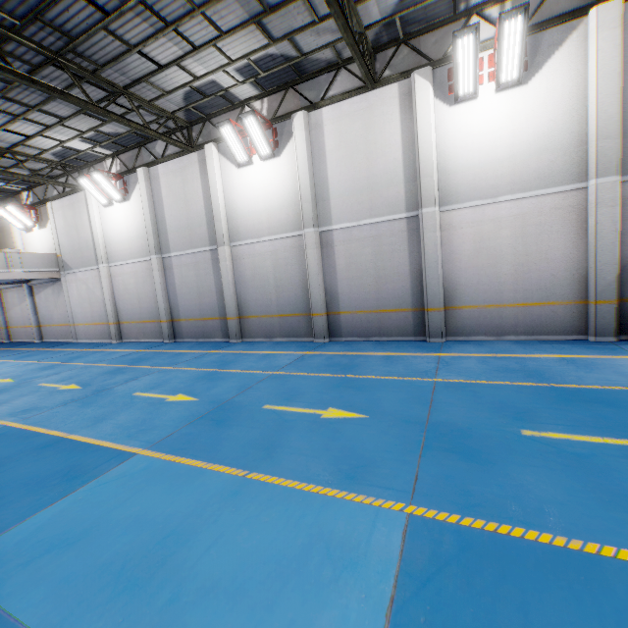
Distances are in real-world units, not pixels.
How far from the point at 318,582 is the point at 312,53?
12242 millimetres

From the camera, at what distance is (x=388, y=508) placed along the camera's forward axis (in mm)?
3195

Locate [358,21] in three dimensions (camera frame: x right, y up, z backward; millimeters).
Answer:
(1185, 7776, -8336)

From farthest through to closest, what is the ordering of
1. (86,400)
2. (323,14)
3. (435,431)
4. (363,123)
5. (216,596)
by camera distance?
1. (363,123)
2. (323,14)
3. (86,400)
4. (435,431)
5. (216,596)

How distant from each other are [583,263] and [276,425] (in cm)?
892

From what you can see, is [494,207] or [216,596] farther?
[494,207]

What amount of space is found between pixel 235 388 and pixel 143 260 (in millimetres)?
10885

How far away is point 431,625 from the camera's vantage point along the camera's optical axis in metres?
2.12

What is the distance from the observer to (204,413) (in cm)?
608

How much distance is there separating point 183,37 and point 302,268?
7.28 metres

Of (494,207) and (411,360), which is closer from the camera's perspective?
(411,360)

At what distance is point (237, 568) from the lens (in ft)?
8.82

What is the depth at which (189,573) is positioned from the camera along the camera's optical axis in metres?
2.69

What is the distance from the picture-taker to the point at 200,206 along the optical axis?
43.5ft

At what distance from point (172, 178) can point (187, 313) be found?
5.95 metres

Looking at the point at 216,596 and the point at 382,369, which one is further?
the point at 382,369

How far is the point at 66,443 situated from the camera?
541 centimetres

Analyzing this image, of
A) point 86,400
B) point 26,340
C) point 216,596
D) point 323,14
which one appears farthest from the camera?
point 26,340

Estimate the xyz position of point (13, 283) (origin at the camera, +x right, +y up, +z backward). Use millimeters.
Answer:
(-18079, 1858, -18875)

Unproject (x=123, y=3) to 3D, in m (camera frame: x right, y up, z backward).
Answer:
(-4.47, 7.28, -7.36)

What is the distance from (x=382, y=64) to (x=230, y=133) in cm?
543

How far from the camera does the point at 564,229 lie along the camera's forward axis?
8.36 m

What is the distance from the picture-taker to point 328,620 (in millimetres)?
2215
